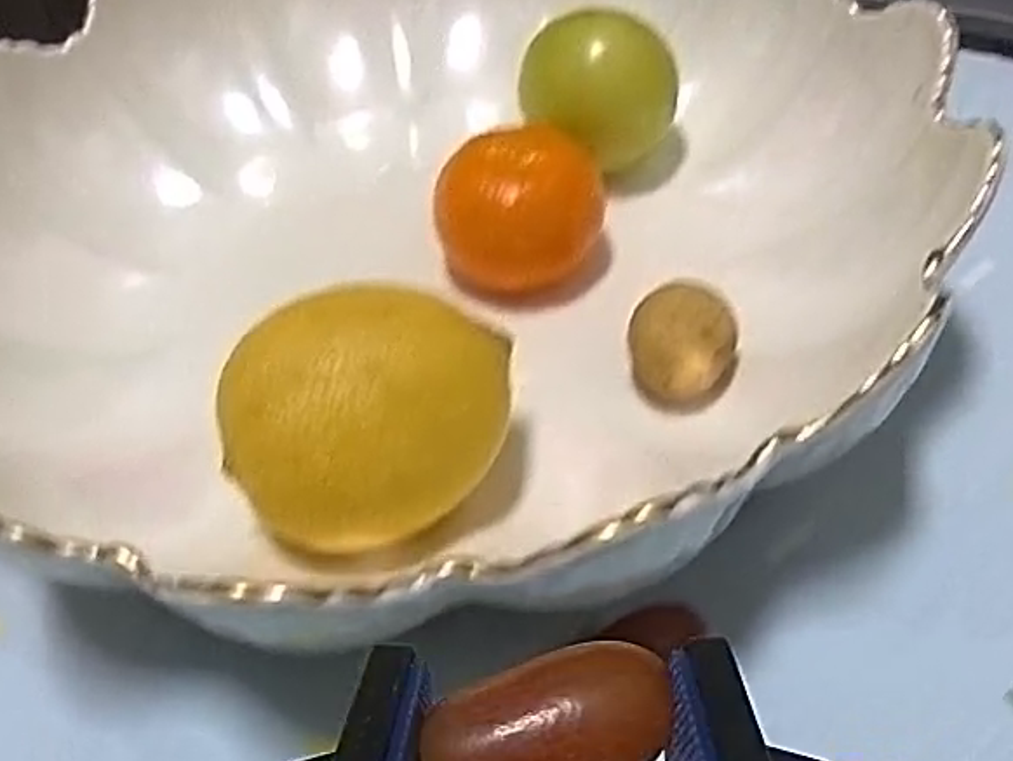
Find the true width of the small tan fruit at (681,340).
25 mm
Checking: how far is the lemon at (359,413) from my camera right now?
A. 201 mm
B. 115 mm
A. 201 mm
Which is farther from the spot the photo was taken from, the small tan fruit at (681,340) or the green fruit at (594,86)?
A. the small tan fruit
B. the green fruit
B. the green fruit
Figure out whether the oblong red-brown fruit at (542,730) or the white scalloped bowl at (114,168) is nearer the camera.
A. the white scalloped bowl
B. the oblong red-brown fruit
B. the oblong red-brown fruit
